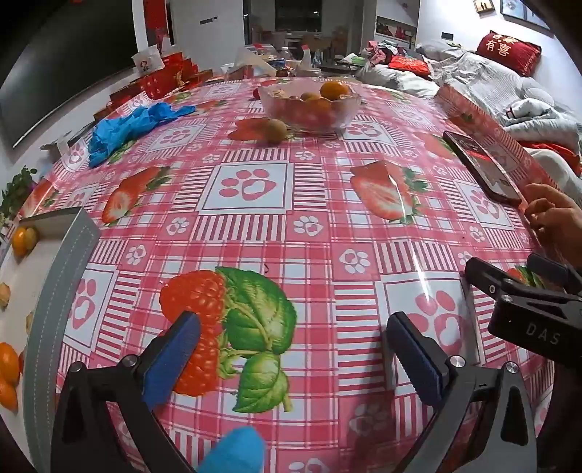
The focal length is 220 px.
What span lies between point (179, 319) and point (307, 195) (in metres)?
0.133

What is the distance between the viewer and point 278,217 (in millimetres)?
166

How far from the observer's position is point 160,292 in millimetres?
131

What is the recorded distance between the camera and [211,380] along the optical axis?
0.319ft

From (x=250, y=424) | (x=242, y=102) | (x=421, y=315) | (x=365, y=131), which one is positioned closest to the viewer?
(x=250, y=424)

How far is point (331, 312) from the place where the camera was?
118 millimetres

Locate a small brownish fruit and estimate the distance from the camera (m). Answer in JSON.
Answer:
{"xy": [275, 130], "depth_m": 0.217}

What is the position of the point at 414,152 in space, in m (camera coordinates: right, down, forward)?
(0.143, -0.113, 0.220)

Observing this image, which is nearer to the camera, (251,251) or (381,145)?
(251,251)

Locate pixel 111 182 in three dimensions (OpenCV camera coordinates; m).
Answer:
(-0.263, -0.096, 0.235)

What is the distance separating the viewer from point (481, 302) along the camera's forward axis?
107mm

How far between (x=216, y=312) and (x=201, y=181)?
0.141 m

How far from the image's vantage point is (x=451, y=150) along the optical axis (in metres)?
0.233

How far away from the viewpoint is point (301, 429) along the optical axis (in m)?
0.081

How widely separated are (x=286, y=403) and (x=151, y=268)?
130 mm

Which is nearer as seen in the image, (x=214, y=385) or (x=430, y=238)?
(x=214, y=385)

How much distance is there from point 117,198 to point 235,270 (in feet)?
0.669

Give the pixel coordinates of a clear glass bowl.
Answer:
(311, 106)

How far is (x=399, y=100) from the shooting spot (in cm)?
37.0
